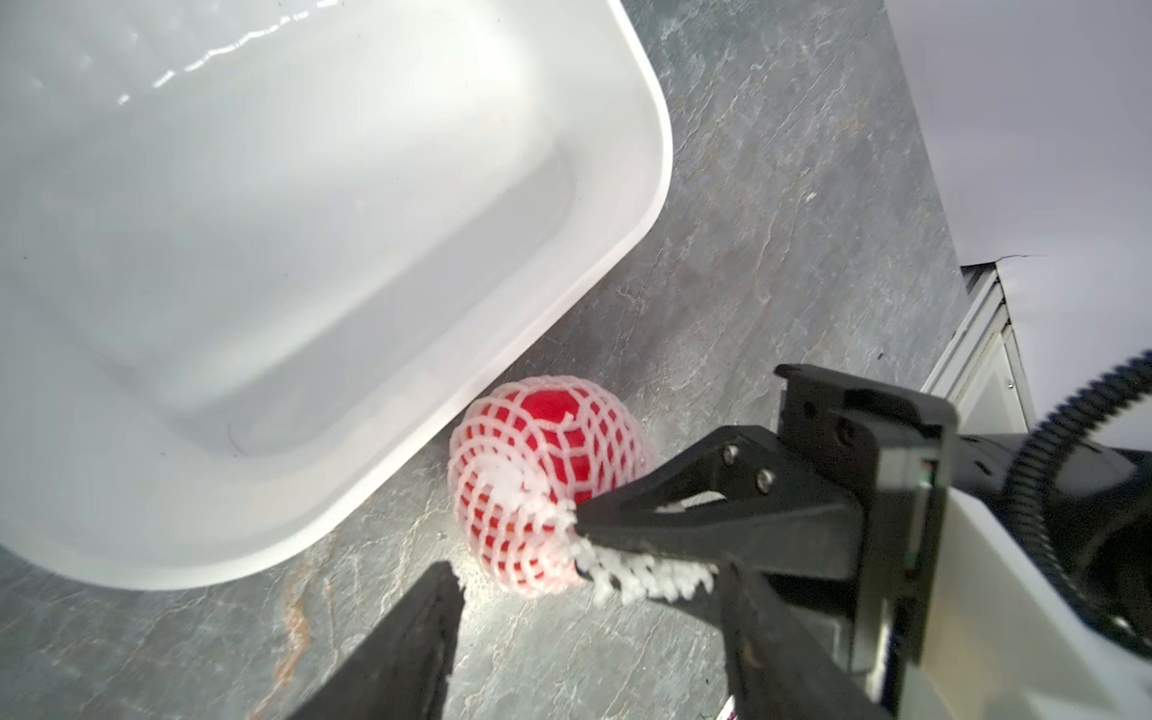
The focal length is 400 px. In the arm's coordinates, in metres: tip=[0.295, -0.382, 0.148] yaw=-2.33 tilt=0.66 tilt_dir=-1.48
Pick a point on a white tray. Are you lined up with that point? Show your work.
White tray: pixel (318, 198)
Where the gripper would land if it went straight down: (467, 461)
Error right in the picture ~ -0.064 m
Error up in the picture ~ 0.114 m
Picture right, in the arm's axes = (cos(yaw), sin(yaw)) = (cos(-2.33), sin(-2.33)) = (-0.688, -0.725)
Picture up, in the arm's axes = (-sin(yaw), cos(yaw)) = (0.725, -0.688)
Move = error right * picture right + error up * picture up = -0.064 * (-0.688, -0.725) + 0.114 * (0.725, -0.688) = (0.127, -0.032) m
Target = tip + move = (0.295, -0.382) + (0.127, -0.032) = (0.422, -0.414) m
Length of the move = sqrt(0.127**2 + (-0.032)**2) = 0.131 m
Lined up (within 0.02 m)? 0.131 >= 0.02, so no
